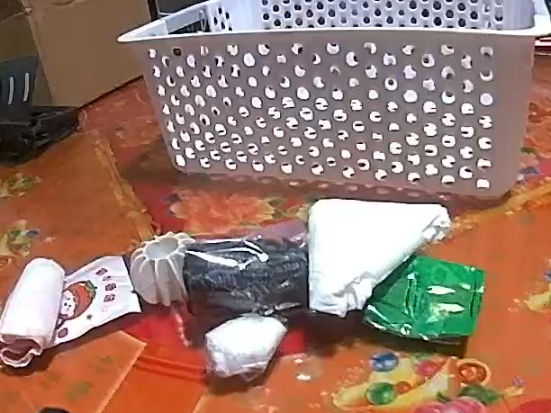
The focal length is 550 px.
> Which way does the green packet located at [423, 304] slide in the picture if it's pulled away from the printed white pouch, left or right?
right
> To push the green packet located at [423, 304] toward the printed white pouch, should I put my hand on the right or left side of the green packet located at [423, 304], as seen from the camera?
right
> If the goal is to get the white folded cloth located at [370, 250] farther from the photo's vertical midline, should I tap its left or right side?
left
